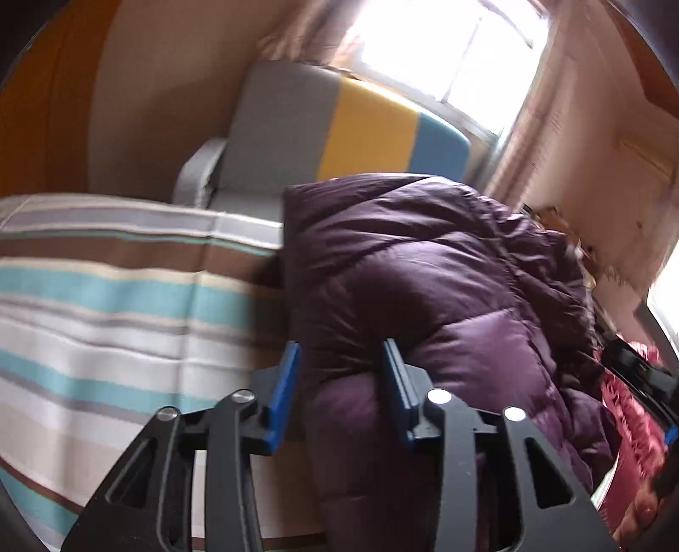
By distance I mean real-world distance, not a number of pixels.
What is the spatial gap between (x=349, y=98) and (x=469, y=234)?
0.931 metres

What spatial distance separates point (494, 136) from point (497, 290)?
172.7 centimetres

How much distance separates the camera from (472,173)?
1.409 meters

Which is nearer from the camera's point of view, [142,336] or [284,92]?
[142,336]

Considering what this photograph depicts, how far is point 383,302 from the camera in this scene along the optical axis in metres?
0.131

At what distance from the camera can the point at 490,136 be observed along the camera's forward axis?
50.75 inches

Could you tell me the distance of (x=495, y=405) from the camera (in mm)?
86

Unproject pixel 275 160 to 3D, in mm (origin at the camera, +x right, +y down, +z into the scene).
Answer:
(-227, -442, 854)

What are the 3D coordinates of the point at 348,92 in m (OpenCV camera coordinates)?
(0.040, -0.722, 0.806)

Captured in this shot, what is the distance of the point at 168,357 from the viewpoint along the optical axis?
0.158 metres

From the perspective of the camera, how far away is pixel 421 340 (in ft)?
0.387

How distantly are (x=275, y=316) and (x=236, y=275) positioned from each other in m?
0.057

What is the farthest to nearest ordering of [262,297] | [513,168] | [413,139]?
[513,168]
[413,139]
[262,297]

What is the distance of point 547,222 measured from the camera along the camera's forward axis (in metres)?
1.567

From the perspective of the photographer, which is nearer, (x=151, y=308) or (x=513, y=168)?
(x=151, y=308)

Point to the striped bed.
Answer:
(106, 297)

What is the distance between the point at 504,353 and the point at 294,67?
1.047 metres

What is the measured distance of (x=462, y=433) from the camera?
5.6 cm
